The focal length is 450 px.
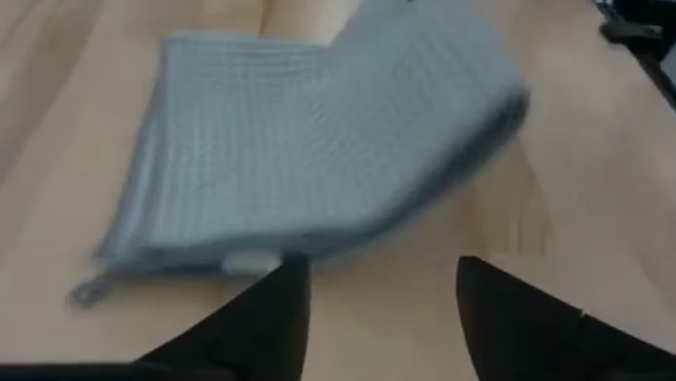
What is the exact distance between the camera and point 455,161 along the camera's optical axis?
17.4 cm

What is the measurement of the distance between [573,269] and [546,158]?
8.8cm

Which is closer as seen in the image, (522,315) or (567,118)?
(522,315)

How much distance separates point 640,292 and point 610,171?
9.5 cm

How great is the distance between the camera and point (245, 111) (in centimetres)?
28.6

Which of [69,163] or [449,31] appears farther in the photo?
[69,163]

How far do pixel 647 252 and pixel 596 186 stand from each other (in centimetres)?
5.1

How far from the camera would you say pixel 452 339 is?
0.206 metres

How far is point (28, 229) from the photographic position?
0.215 m

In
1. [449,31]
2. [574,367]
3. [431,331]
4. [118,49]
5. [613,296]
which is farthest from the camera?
[118,49]

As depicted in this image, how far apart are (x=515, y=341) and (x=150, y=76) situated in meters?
0.288

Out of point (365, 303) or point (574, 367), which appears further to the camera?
point (365, 303)

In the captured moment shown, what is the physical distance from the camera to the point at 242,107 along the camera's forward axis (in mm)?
288

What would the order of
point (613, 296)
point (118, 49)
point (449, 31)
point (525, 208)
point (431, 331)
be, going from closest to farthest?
point (449, 31)
point (431, 331)
point (613, 296)
point (525, 208)
point (118, 49)

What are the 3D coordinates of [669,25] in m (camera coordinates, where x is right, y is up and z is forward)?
(0.431, 0.213, 0.577)

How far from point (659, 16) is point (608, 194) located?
43.1 cm

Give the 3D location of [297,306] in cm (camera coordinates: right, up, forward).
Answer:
(-0.8, -2.2, 8.7)

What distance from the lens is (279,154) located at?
0.263m

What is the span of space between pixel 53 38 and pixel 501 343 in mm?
345

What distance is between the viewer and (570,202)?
276 mm

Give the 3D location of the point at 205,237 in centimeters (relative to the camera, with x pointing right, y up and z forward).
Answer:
(-6.5, -2.3, 22.2)

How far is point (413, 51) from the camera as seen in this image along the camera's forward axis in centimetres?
19.7

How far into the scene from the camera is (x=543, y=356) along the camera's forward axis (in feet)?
0.222
